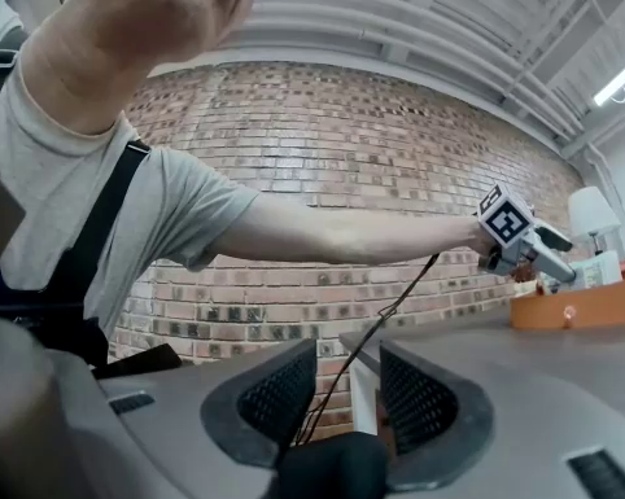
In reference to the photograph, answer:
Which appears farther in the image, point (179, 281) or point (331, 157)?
point (331, 157)

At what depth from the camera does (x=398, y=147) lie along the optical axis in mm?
815

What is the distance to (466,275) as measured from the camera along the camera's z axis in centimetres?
65.8

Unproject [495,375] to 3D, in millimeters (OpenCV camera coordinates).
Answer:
(162, 119, 113)

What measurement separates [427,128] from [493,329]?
1.091 m

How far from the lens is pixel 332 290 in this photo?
0.623m

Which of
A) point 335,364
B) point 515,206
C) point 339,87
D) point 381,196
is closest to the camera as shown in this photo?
point 515,206

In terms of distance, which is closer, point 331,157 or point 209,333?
point 209,333

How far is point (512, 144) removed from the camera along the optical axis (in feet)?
3.204

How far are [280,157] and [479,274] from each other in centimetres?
98.5

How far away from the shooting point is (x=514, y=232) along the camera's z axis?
206 mm

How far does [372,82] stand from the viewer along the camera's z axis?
975 mm

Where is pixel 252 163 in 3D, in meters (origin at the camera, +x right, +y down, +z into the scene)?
(-0.248, -0.340, 0.748)

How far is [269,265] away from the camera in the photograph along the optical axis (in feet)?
2.094

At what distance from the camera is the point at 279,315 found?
595 mm

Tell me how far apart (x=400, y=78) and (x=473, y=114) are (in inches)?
25.64

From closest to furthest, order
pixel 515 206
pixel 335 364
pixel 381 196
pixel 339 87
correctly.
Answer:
1. pixel 515 206
2. pixel 335 364
3. pixel 381 196
4. pixel 339 87

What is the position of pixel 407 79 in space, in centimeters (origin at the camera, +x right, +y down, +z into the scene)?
(64.1, -124.1, 103.2)

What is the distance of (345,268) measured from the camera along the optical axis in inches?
25.37

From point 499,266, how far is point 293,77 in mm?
1330

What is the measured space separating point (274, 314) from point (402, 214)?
596 millimetres

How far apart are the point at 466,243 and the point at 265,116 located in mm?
975
